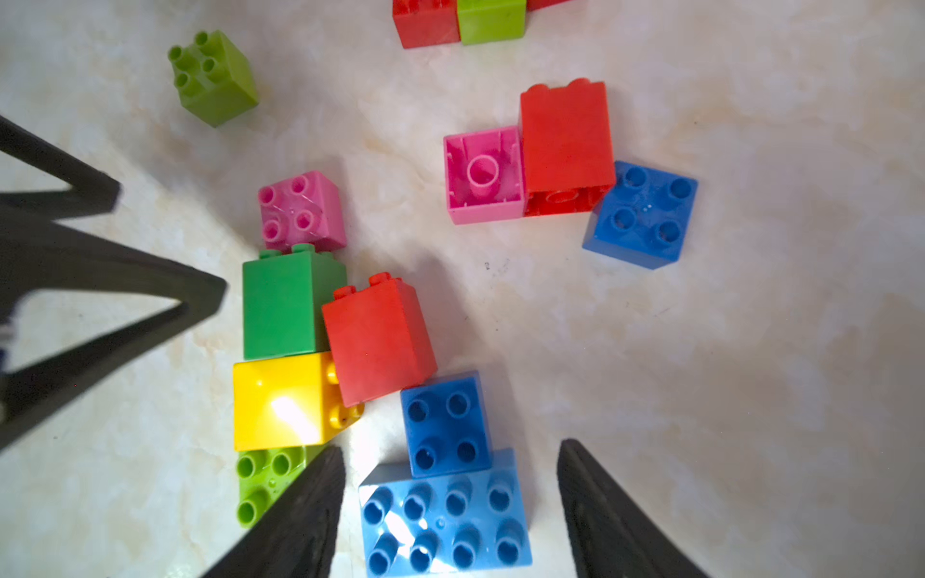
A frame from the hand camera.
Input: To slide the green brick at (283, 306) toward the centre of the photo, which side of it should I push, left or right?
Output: left
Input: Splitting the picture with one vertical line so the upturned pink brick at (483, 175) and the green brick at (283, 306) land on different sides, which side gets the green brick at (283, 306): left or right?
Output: left
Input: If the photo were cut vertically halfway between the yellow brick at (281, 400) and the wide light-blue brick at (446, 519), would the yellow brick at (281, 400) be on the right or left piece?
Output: left
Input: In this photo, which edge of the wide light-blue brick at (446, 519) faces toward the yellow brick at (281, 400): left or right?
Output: left
